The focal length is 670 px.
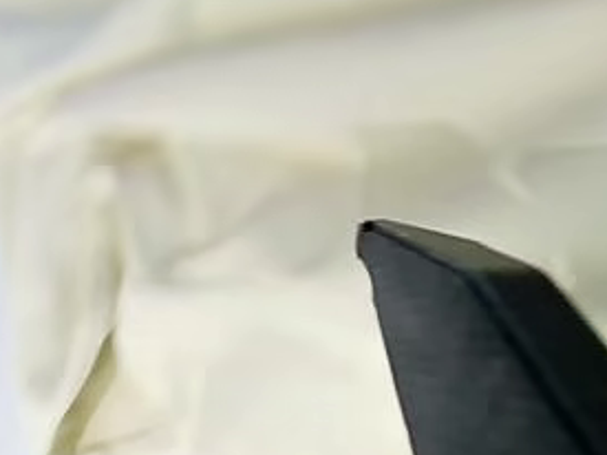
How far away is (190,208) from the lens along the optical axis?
0.248 meters

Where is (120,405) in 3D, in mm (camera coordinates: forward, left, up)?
(244, 69, -67)

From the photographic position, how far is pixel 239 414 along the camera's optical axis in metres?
0.216

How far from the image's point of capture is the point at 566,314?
70 mm

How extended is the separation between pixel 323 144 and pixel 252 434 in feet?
0.315

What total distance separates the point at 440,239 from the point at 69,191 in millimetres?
234

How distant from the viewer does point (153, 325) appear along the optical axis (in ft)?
0.791

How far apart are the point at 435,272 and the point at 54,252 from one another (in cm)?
24.3

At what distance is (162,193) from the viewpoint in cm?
25.8

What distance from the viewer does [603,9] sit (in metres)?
0.182

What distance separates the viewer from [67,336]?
268 mm

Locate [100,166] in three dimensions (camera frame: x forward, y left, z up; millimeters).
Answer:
(281, 88, 27)

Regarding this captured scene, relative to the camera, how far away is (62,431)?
10.13 inches

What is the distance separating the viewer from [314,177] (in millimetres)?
222

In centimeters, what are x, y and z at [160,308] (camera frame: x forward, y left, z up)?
(24.2, 5.3, -3.0)
